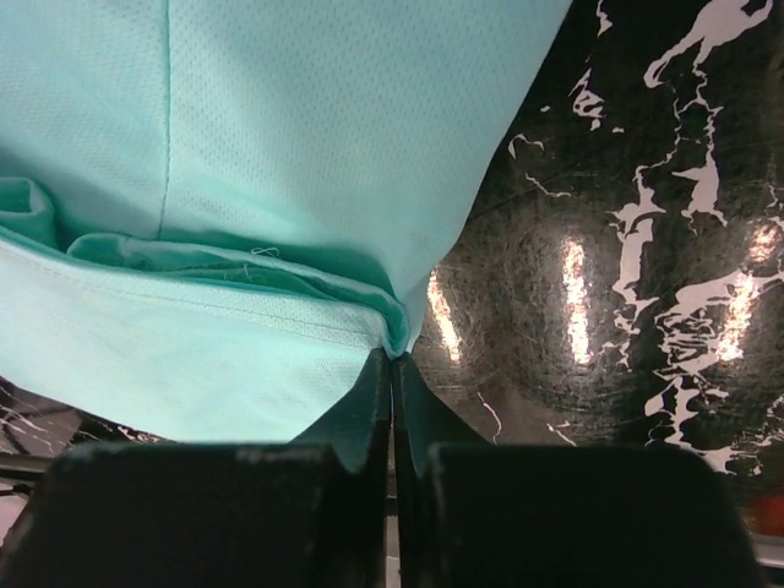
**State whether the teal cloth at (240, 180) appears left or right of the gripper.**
left

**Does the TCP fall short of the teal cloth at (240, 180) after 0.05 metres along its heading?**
no

